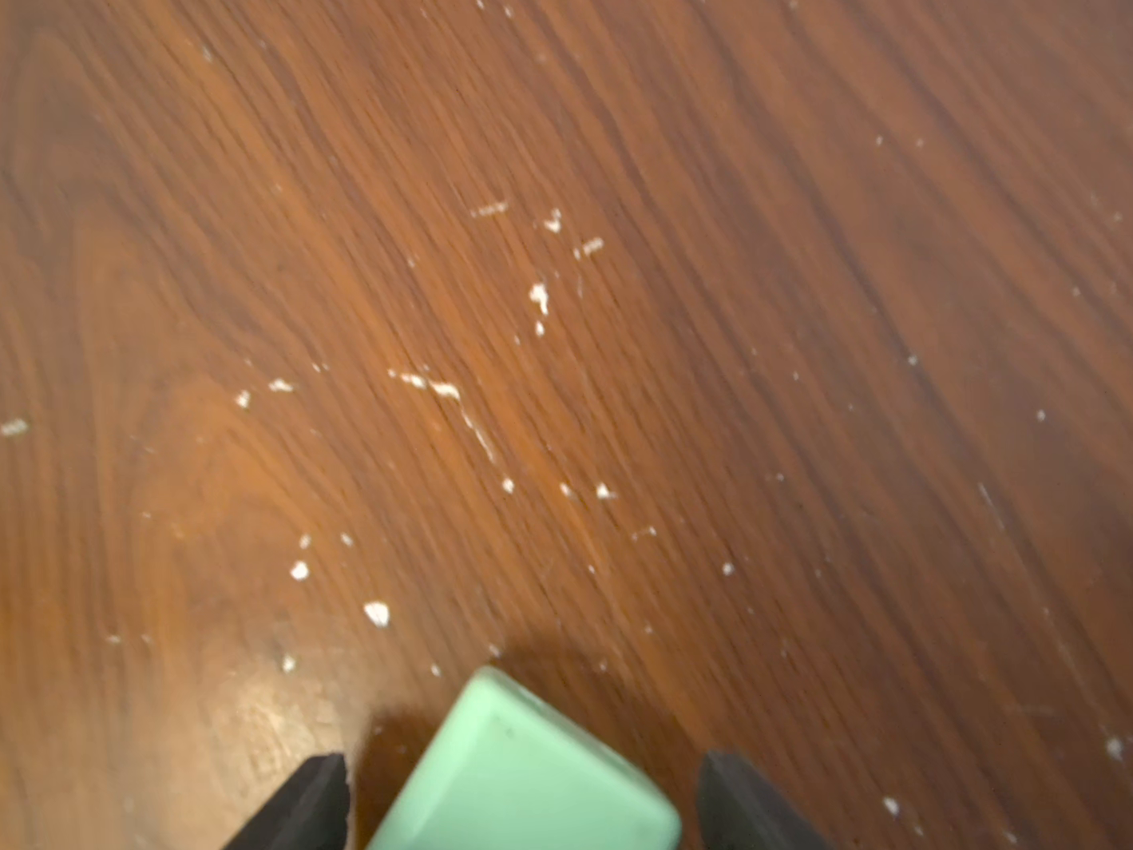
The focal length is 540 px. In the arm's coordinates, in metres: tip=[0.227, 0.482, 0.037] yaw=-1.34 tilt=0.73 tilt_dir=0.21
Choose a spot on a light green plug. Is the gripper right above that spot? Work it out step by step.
Light green plug: pixel (507, 820)
Where the gripper would land: (497, 788)
Offset right in the image ≈ 0.001 m
Offset up in the image ≈ -0.001 m
Image right, in the arm's axes = (cos(yaw), sin(yaw)) = (cos(-1.34), sin(-1.34)) = (0.229, -0.973)
Image up, in the arm's axes = (-sin(yaw), cos(yaw)) = (0.973, 0.229)
Move = offset right × image right + offset up × image up = 0.001 × (0.229, -0.973) + (-0.001) × (0.973, 0.229) = (-0.001, -0.001) m
Goal = tip + move = (0.227, 0.482) + (-0.001, -0.001) = (0.226, 0.481) m
Length of the move = √((-0.001)² + (-0.001)²) = 0.001 m
Lined up (within 0.02 m)? 0.001 < 0.02, so yes
